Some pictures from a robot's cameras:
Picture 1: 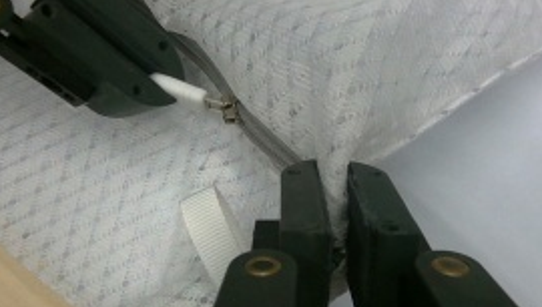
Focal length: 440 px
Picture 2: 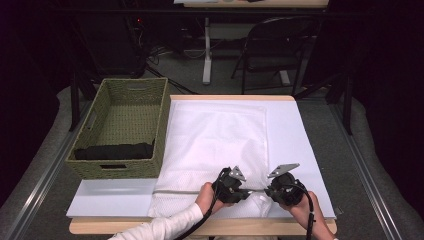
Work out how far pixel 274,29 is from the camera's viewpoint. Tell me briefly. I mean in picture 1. About 12.7 cm.
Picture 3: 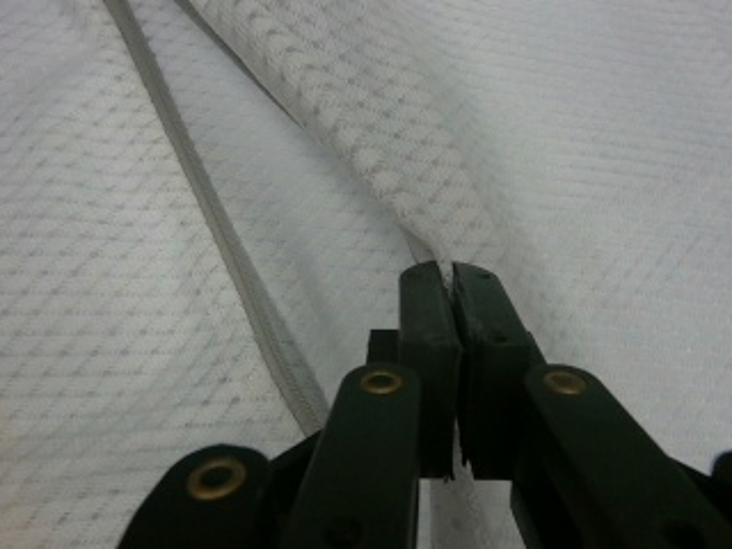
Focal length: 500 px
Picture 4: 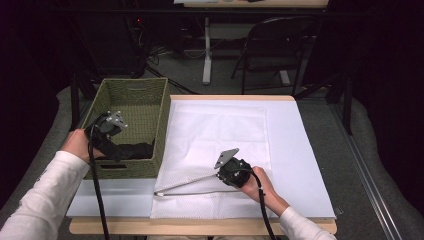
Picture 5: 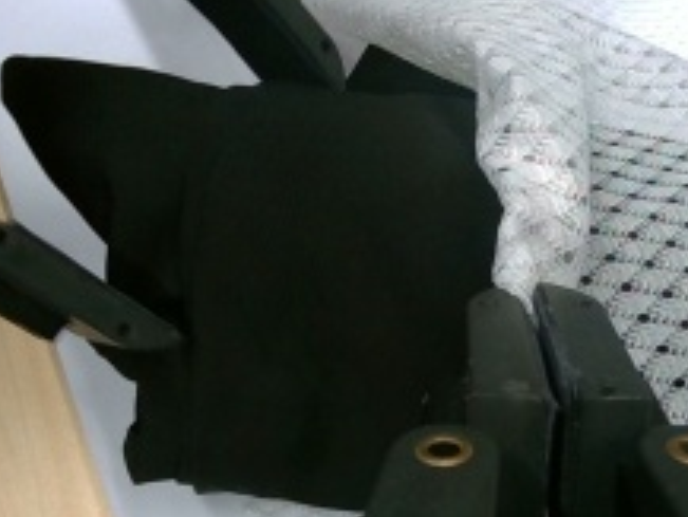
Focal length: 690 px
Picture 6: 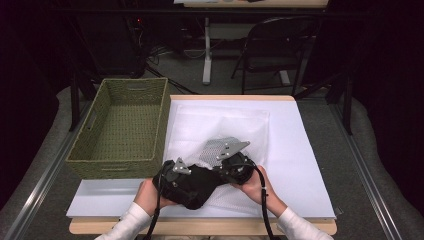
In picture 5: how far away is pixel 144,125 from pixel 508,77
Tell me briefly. My estimate is 8.8 cm.
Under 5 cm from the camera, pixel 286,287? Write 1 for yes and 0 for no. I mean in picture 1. 0
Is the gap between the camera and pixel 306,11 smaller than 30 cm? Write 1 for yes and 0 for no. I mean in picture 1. 1
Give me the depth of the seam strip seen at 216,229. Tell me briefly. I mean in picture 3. 16.1 cm, roughly.
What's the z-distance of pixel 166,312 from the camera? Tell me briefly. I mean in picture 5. The depth is 17.8 cm.
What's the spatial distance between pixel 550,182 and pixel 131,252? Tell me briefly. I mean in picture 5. It's about 10.2 cm.
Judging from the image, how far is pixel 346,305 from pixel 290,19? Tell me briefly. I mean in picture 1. Best guess: 9.1 cm.
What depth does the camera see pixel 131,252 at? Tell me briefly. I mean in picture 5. Estimated at 17.9 cm.
